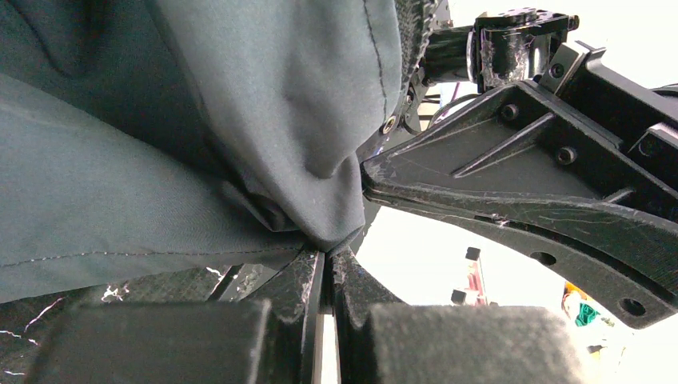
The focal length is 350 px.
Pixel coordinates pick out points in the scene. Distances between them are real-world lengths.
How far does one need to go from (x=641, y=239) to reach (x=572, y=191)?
27mm

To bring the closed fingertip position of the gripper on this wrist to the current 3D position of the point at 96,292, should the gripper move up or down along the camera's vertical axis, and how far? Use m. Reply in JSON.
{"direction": "down", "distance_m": 0.030}

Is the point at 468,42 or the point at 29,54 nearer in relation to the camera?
the point at 29,54

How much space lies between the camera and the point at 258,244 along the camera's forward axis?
105 millimetres

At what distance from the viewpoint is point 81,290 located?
6.39 inches

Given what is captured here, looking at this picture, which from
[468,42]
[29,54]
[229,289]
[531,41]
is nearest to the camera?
[29,54]

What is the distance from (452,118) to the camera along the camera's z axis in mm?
148

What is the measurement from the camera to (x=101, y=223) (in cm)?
9.3

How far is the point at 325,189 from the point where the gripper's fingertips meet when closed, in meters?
0.06

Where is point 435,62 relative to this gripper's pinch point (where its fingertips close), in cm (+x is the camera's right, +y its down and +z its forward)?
(12.0, -17.1, 24.6)

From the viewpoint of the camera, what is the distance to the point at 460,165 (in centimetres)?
14.0

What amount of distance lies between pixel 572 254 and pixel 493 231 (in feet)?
0.09

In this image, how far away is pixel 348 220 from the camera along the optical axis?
0.342 feet

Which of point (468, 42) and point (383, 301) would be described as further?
point (468, 42)

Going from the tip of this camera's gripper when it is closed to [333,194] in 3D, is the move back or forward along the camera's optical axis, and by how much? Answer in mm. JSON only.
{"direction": "back", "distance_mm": 52}

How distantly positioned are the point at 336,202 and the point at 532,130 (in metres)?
0.09

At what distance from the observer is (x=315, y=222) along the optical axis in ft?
0.32

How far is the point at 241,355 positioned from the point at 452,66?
1.362 ft

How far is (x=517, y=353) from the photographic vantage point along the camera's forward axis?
0.03 meters

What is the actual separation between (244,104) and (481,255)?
0.80 meters

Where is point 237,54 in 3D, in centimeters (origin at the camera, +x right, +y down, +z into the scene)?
(-1.8, -2.7, 6.6)

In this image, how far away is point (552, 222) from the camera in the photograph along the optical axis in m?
0.12

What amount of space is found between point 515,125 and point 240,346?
6.19 inches

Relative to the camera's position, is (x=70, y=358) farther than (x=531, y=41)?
No

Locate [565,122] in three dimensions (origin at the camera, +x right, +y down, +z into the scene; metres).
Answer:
(0.091, -0.028, 0.134)

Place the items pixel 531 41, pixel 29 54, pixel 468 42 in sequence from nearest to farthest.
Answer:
pixel 29 54 → pixel 531 41 → pixel 468 42

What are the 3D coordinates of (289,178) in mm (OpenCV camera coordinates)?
(-11, -4, 86)
